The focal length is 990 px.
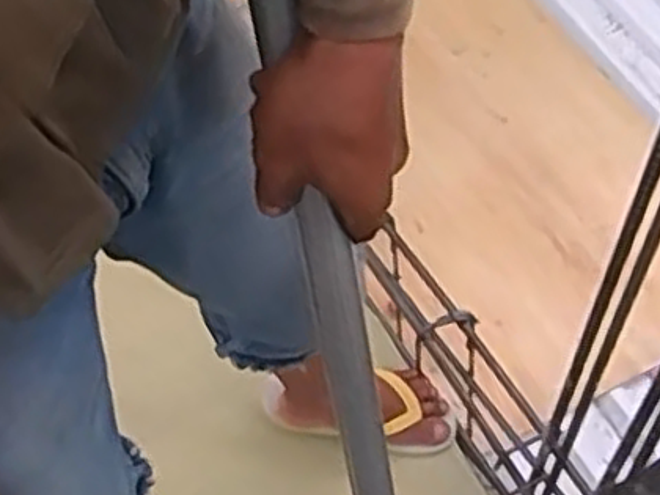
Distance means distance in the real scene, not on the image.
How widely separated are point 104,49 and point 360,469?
34.0cm

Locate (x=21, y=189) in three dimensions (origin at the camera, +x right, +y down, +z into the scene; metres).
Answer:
(-0.138, -0.026, 0.444)

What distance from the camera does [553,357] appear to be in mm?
2803

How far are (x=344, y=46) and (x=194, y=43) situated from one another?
0.171 metres

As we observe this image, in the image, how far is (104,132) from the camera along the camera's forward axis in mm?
501

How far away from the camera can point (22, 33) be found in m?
0.322

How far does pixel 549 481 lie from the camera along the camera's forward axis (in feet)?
4.083

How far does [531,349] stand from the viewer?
2.810 meters

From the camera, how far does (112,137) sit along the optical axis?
1.669 ft

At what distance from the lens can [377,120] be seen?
445mm

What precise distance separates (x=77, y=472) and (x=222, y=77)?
10.84 inches

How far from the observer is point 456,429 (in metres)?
1.285

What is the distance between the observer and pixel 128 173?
535 millimetres

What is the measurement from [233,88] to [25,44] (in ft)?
0.952

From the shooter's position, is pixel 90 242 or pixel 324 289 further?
pixel 324 289

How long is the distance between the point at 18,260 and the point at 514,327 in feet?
8.185

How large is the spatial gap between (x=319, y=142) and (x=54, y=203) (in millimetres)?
126

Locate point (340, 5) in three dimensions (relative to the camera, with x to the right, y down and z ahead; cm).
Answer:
(0.4, -9.7, 40.5)

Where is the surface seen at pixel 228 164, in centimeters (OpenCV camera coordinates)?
(-6.6, -5.3, 64.4)
